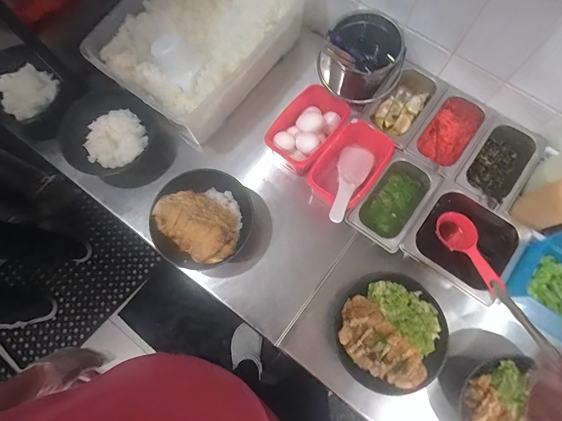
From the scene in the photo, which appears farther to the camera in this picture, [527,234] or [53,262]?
[53,262]

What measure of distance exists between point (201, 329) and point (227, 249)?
36.24 inches

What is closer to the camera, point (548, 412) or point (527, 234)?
point (548, 412)

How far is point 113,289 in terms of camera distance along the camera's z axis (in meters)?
1.436

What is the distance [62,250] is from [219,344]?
0.747 meters

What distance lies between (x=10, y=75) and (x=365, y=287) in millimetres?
841

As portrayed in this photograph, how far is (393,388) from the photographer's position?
0.547m

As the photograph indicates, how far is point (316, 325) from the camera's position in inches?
25.86

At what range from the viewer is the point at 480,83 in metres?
0.643

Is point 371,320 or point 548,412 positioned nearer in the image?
point 548,412

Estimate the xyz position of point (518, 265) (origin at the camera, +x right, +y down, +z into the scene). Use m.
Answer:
(0.404, 0.093, 0.592)

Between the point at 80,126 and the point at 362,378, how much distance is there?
72.6 cm

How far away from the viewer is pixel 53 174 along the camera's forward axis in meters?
1.287

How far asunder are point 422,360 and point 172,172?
58.3 centimetres

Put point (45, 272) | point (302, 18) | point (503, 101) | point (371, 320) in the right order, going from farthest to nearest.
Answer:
point (45, 272)
point (302, 18)
point (503, 101)
point (371, 320)

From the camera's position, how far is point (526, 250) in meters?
0.592

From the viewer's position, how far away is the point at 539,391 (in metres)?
0.336

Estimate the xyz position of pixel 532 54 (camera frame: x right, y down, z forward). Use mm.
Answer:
(391, -242, 542)

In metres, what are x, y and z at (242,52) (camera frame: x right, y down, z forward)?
(-0.072, -0.297, 0.655)

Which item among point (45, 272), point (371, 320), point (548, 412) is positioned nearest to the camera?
point (548, 412)

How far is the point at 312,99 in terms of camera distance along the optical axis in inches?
26.59

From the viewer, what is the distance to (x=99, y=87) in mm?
685

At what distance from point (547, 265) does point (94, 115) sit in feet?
2.962
